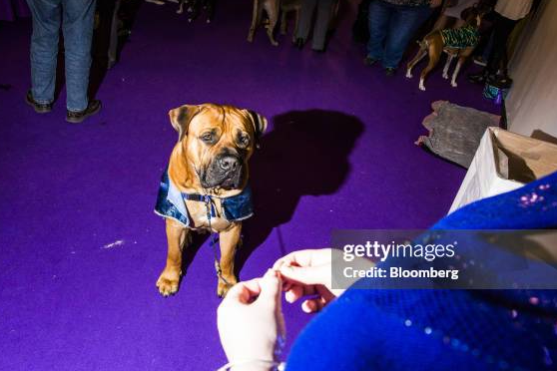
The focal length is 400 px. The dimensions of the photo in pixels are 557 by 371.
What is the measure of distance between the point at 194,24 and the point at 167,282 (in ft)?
15.4

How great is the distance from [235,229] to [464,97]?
4422 millimetres

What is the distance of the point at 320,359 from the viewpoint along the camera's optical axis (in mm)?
543

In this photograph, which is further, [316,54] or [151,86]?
[316,54]

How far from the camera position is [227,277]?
7.96ft

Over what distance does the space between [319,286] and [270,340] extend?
42cm

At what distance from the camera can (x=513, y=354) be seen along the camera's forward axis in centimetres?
48

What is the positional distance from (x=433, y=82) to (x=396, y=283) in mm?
5587

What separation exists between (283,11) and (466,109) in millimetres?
2910

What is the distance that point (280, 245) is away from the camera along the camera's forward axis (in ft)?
9.31

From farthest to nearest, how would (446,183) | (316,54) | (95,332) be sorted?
(316,54), (446,183), (95,332)

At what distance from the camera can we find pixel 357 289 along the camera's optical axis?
578mm

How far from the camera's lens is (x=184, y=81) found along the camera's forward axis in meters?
4.54

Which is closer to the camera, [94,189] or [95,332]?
[95,332]

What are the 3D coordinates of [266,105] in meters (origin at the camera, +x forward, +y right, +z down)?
(4.42, -0.14, -0.89)

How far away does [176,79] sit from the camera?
4552 mm

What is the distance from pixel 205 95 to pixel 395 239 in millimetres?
2620

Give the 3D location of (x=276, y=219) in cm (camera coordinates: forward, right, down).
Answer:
(303, -2, 26)

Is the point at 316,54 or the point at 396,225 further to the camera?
the point at 316,54

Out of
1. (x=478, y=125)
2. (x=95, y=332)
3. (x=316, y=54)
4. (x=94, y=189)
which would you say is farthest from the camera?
(x=316, y=54)

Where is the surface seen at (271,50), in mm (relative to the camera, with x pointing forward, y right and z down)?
(5686, -107, -1923)

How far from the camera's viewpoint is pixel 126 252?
2.58m

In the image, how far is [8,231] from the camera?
2565 mm
